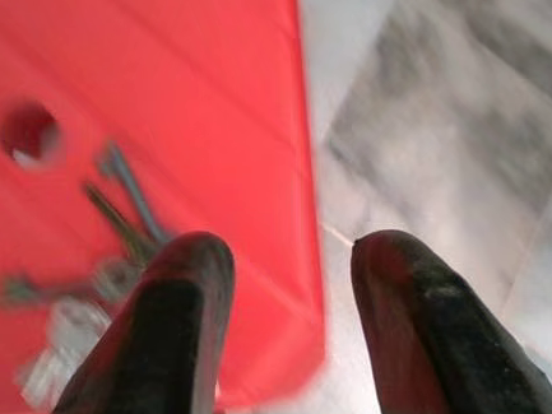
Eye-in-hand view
The depth of point column 524, row 210 is 71.4 centimeters.
Measured from the camera, point column 527, row 68 is 75.7 centimeters away.
The distance from the camera to point column 380, row 214 is 69.9 centimeters.
The Euclidean distance from point column 519, row 19 to point column 380, row 214 measures 37.4 centimeters.
The actual distance between point column 86, row 364 and point column 52, row 345 is close to 17.3 centimeters.
Point column 52, row 345 has a depth from the camera of 21.7 centimeters.
Between point column 226, row 148 and point column 86, row 364, the lens is nearest to point column 86, row 364.
